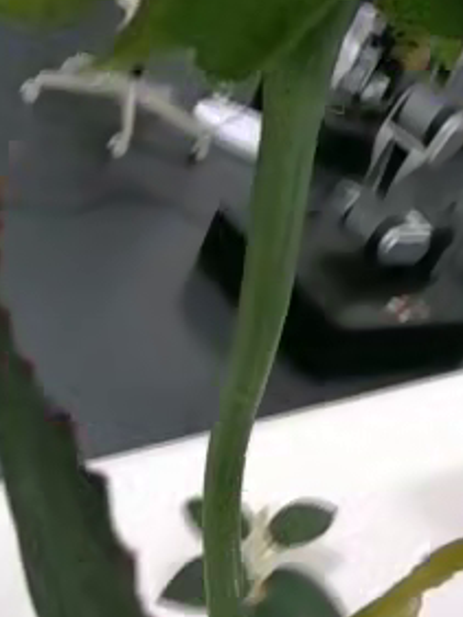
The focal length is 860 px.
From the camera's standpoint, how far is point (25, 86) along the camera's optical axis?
10.247ft

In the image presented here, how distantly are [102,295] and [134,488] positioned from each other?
172.5 centimetres

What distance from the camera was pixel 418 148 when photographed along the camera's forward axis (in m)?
2.351

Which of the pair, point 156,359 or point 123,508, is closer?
point 123,508

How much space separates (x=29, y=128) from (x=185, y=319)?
1.068 metres

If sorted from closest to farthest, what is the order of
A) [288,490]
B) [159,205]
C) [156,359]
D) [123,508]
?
[123,508] < [288,490] < [156,359] < [159,205]

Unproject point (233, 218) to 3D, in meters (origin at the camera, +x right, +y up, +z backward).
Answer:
(0.007, 0.266, -2.519)

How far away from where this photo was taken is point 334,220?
2.808 meters

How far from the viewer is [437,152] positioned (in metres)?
2.335

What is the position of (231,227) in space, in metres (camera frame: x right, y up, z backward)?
(0.001, 0.238, -2.505)

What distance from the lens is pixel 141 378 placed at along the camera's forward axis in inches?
78.98

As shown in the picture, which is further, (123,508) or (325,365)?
(325,365)

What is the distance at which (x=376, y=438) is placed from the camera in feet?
2.292

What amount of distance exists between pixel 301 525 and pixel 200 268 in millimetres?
2060

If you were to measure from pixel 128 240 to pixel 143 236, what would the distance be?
68 mm

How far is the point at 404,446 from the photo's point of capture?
702 millimetres

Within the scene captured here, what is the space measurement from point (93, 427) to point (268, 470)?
48.85 inches

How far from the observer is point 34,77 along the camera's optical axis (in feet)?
10.914

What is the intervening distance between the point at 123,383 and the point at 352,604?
147.7 centimetres

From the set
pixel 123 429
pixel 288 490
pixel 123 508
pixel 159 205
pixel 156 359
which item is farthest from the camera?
pixel 159 205

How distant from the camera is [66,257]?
233.0cm

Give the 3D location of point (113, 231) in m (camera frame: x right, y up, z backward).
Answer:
(-0.349, 0.230, -2.557)

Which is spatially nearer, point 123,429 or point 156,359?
point 123,429
